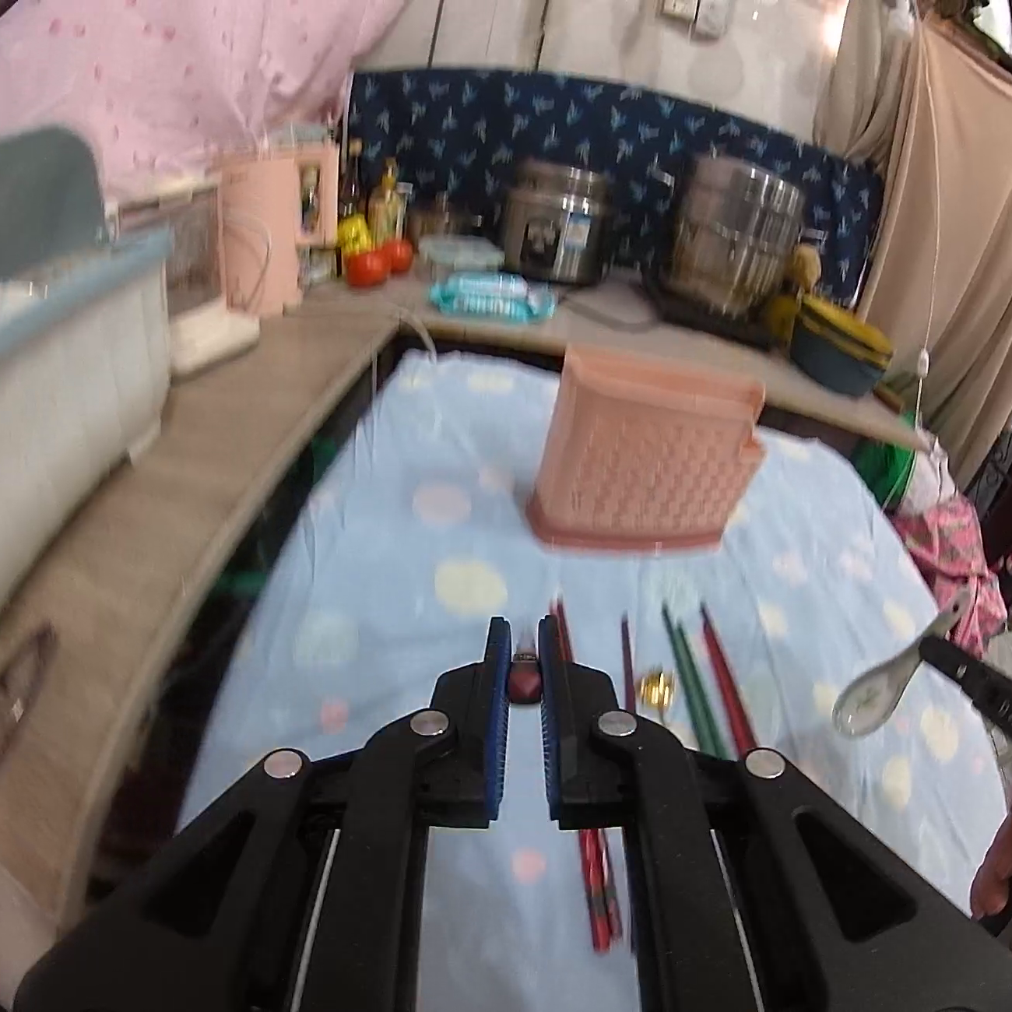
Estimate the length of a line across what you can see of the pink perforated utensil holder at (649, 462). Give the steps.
Actual size ≈ 15.9 cm
Edge pixels: (632, 551), (668, 361)
Size in the image = sqrt((668 - 632)^2 + (551 - 361)^2) = 193 px
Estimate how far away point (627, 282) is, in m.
1.083
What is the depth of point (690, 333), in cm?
85.8
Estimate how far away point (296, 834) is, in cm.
4.9
